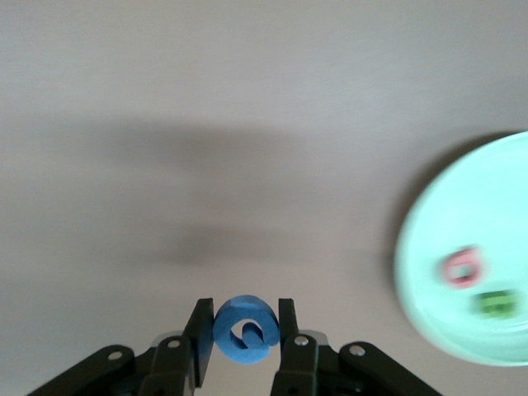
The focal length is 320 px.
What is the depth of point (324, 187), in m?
0.266
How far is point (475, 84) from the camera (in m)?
0.242
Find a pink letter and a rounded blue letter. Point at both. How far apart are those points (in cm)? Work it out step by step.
Pink letter: at (463, 268), depth ≈ 26.9 cm
Rounded blue letter: at (245, 331), depth ≈ 15.1 cm
Difference across the image ≈ 17.7 cm
Depth difference = 26.9 − 15.1 = 11.8 cm
Straight-line distance = √(difference across the image² + depth difference²) = √(17.7² + 11.8²) = 21.3 cm
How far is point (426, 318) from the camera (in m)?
0.274
